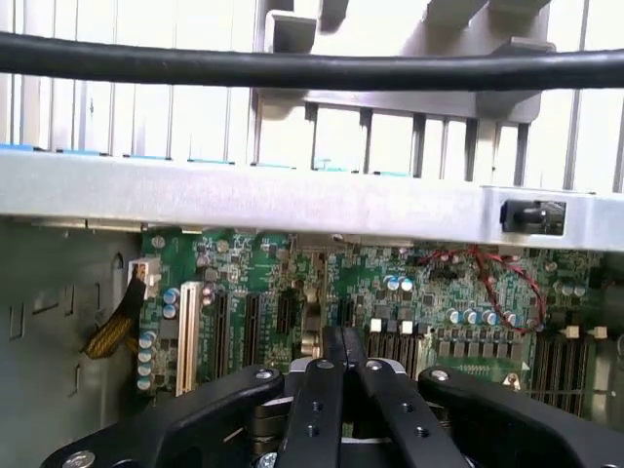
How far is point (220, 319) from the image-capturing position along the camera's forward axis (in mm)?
248

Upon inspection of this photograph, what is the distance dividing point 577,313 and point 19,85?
0.415 metres

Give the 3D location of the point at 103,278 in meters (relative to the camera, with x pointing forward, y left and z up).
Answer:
(0.218, 0.119, -0.023)

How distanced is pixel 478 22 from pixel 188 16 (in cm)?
20.3

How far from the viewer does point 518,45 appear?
0.766 ft

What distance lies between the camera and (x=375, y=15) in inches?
10.40

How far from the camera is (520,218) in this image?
10.6cm

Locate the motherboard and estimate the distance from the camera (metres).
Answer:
(390,293), 0.262 metres

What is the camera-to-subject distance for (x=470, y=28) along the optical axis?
0.270 m

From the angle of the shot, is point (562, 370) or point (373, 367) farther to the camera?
point (562, 370)

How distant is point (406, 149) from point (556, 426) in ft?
0.734

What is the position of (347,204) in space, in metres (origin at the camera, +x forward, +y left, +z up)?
(0.104, -0.010, 0.009)

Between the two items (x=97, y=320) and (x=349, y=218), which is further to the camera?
(x=97, y=320)

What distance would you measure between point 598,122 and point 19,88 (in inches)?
16.40

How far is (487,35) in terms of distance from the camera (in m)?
0.271

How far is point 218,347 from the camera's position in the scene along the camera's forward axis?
251mm

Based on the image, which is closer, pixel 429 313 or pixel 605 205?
pixel 605 205

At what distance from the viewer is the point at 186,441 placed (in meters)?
0.085
